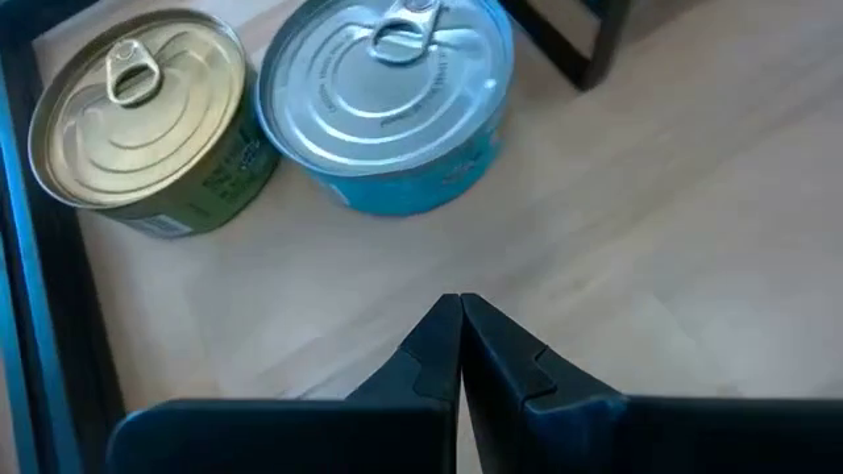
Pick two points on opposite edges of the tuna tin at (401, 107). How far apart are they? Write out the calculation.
True size: about 8.2 cm
Endpoints: (256, 107), (502, 107)
Size in the image = 502 - 256 = 246 px
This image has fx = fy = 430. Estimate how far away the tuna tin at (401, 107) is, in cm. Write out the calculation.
Distance = focal length * true size / size in the image = 430 * 8.2 / 246 = 14.3 cm
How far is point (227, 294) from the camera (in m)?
0.160
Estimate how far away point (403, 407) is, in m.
0.035
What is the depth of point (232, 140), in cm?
14.9
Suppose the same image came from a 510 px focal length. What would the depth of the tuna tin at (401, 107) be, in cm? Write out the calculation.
Distance = focal length * true size / size in the image = 510 * 8.2 / 246 = 17.0 cm
